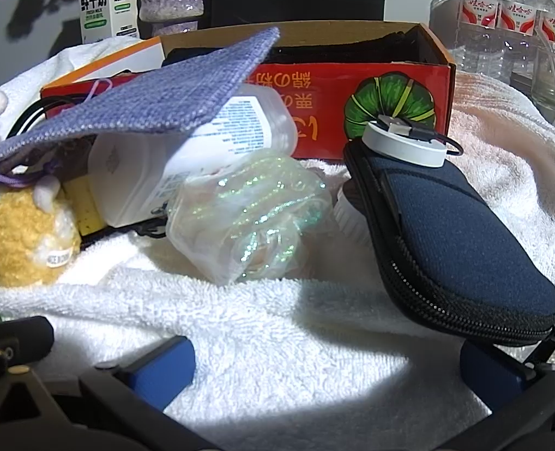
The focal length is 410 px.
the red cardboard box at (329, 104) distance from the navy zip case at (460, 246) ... 0.158 m.
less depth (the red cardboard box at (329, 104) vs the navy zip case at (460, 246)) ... The navy zip case.
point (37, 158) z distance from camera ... 0.160 m.
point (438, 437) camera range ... 0.116 m.
